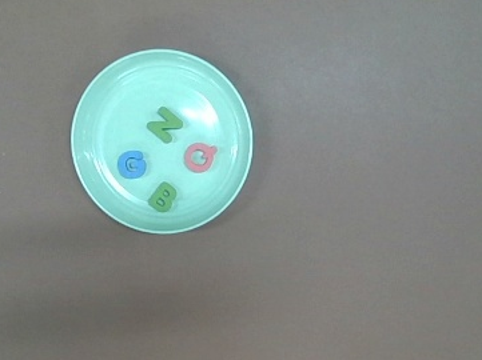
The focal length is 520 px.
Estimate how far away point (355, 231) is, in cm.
60.2
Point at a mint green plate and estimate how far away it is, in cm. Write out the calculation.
Pixel: (162, 131)
Edges: (161, 50), (161, 232)
Size in the image = 232 - 50 = 182 px
Physical size ≈ 19.8 cm
Distance = focal length * physical size / size in the image = 520 * 19.8 / 182 = 56.6 cm
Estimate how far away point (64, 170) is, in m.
0.595
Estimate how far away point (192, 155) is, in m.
0.585
